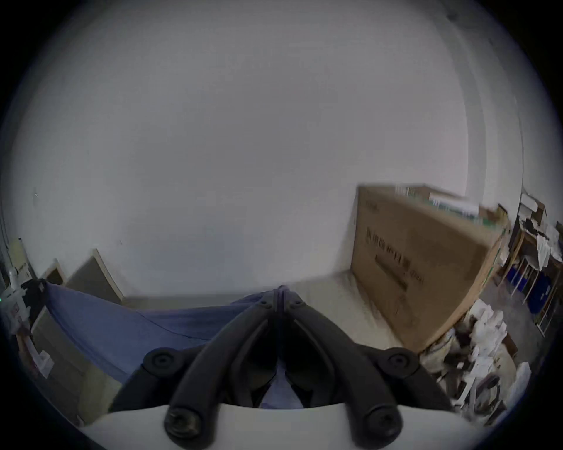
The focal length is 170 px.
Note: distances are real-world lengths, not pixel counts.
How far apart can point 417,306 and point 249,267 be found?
72.2cm

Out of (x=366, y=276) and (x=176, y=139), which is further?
(x=366, y=276)

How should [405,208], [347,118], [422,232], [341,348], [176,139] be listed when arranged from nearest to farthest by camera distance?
[341,348], [422,232], [405,208], [176,139], [347,118]

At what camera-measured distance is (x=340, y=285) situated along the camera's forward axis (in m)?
0.783

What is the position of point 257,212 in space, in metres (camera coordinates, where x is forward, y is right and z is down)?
(0.674, -0.098, -0.051)

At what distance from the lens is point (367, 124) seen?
580 millimetres

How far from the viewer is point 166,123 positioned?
466 mm

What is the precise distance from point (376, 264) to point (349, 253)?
21.4cm

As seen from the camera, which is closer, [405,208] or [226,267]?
[405,208]

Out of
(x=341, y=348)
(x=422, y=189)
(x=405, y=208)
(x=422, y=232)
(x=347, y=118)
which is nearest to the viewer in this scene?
(x=341, y=348)

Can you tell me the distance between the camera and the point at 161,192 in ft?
1.856

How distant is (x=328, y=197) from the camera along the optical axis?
69.8cm

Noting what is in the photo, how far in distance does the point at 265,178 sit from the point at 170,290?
2.619 ft

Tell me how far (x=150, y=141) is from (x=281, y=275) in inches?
34.04

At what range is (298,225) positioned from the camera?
2.384 feet

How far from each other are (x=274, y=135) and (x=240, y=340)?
634mm

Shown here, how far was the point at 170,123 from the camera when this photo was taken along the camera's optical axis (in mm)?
471

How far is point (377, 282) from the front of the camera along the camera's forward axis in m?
0.627

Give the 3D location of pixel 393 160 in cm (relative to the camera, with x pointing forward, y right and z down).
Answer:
(66.3, 55.8, -32.2)

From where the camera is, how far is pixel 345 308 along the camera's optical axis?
645mm

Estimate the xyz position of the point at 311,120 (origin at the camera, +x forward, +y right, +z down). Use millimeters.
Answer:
(557, 116, -405)

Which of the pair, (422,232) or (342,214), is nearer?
(422,232)

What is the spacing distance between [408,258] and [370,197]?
30.2 centimetres
